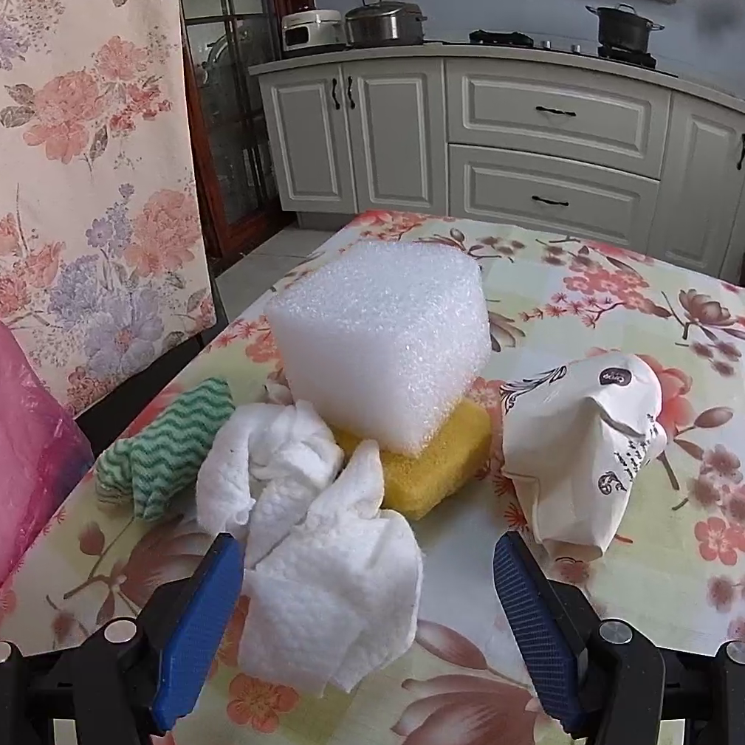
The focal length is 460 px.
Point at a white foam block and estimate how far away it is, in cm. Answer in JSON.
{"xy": [381, 340], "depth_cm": 13.3}
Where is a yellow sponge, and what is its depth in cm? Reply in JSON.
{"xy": [431, 465], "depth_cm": 16.0}
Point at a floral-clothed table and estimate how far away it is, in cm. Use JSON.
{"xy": [735, 531], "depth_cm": 15.1}
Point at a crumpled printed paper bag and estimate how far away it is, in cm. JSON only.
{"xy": [579, 444], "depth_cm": 14.6}
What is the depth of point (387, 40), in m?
1.199
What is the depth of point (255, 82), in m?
1.595
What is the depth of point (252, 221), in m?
1.851
